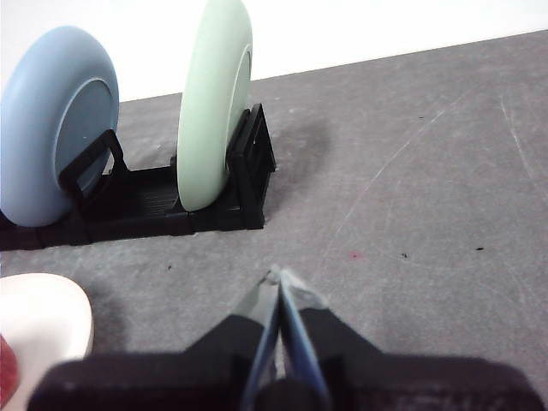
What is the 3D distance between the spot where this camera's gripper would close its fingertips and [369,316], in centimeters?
14.3

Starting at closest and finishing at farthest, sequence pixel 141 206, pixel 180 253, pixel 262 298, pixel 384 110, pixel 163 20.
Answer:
pixel 262 298 → pixel 180 253 → pixel 141 206 → pixel 384 110 → pixel 163 20

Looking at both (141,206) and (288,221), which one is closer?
(288,221)

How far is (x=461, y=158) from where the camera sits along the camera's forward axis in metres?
0.38

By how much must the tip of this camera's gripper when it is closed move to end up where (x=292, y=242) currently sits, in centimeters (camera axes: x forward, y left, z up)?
(19.8, -1.0, -0.7)

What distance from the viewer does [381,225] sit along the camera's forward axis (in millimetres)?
326

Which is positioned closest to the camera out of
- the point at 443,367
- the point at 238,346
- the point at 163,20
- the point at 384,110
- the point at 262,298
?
the point at 443,367

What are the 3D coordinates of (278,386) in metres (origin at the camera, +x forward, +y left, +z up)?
(0.081, 0.000, -0.038)

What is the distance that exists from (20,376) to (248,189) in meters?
0.21

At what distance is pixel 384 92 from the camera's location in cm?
56.7

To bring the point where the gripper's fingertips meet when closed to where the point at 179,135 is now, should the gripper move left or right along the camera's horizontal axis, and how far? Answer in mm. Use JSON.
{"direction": "left", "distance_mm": 71}

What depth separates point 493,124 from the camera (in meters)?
0.43

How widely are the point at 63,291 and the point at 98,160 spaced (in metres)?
0.17

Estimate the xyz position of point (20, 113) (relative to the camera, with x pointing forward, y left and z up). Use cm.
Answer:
(29.1, 19.6, 6.9)

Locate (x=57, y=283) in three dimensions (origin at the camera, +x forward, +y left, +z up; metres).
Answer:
(0.308, 0.177, -0.063)

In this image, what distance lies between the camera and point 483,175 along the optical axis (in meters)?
0.35

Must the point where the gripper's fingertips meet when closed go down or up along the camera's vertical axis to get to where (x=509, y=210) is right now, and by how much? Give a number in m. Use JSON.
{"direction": "up", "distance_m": 0.021}

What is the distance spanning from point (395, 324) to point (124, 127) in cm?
58.5

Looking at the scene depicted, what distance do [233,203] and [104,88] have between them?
0.603 feet

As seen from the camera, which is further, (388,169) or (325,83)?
(325,83)

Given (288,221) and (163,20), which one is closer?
(288,221)

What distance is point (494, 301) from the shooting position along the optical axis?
0.804 feet

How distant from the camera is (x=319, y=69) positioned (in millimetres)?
723

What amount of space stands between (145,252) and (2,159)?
13.5cm

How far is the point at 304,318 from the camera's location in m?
0.09

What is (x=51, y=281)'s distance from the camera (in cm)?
31.2

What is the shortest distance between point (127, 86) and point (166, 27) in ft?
0.50
